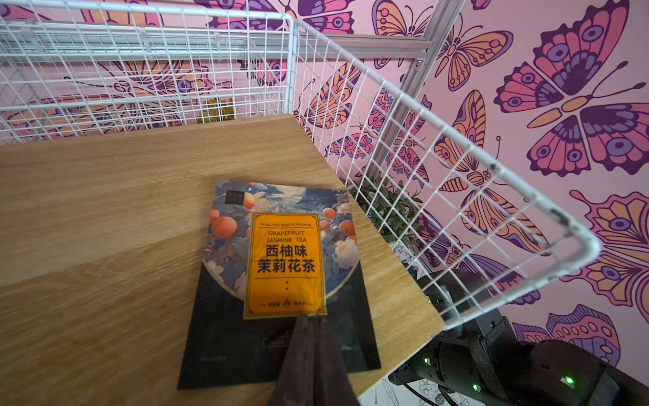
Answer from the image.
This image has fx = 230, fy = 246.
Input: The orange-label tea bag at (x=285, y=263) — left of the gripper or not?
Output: yes
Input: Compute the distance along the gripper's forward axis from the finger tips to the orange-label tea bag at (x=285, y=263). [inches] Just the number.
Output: 0.7
